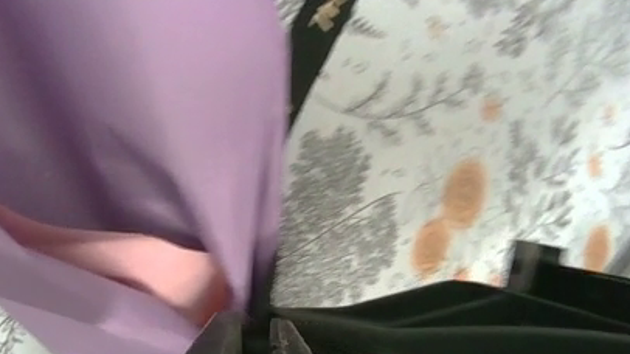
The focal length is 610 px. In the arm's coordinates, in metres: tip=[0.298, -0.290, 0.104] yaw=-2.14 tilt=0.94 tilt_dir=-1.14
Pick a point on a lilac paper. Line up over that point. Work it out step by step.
Lilac paper: pixel (65, 41)
Going straight down, the gripper lands at: (164, 297)
Offset right in the image ≈ -0.026 m
Offset up in the image ≈ 0.075 m
Image right, in the arm's axes = (cos(yaw), sin(yaw)) = (cos(-2.14), sin(-2.14)) = (-0.539, -0.842)
Image up, in the arm's axes = (-sin(yaw), cos(yaw)) = (0.842, -0.539)
Move = offset right × image right + offset up × image up = -0.026 × (-0.539, -0.842) + 0.075 × (0.842, -0.539) = (0.077, -0.019) m
Goal = tip + move = (0.298, -0.290) + (0.077, -0.019) = (0.375, -0.309) m
Length of the move = √(0.077² + (-0.019)²) = 0.079 m
Lined up before moving (within 0.02 m)? 0.079 ≥ 0.02, so no
